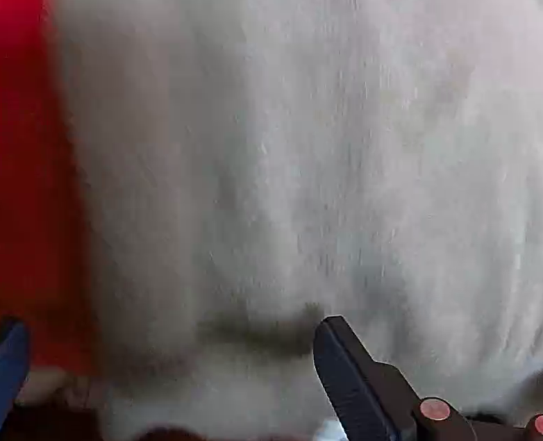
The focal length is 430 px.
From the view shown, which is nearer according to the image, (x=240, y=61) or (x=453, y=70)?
(x=240, y=61)

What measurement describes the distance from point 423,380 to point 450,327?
23mm

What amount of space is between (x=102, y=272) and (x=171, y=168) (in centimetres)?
3.2

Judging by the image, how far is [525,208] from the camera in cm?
15.2

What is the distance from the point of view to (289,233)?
0.387 feet

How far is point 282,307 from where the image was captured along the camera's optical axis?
0.399 feet

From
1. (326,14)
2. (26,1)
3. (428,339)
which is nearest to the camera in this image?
(26,1)

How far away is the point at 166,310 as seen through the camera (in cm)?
10.9

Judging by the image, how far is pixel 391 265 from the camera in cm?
13.1

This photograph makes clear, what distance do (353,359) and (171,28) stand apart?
0.308 feet

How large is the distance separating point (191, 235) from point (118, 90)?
0.136 ft

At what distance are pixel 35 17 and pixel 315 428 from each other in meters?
0.153

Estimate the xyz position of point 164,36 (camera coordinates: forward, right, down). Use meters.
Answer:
(0.100, -0.026, -0.047)

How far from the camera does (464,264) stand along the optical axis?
0.145 m

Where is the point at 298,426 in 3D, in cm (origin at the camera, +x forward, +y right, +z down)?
(13.3, 1.2, 6.9)

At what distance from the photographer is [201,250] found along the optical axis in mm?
111

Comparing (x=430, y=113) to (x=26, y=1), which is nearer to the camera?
(x=26, y=1)

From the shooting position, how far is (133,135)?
0.329 ft

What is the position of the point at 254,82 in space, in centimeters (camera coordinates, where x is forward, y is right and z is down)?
(10.8, -0.4, -3.6)

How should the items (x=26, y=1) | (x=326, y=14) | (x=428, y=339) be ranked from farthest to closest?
(x=428, y=339) → (x=326, y=14) → (x=26, y=1)

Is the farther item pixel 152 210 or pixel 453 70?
pixel 453 70

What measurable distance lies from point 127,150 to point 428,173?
93mm

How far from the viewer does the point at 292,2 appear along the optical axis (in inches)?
4.29
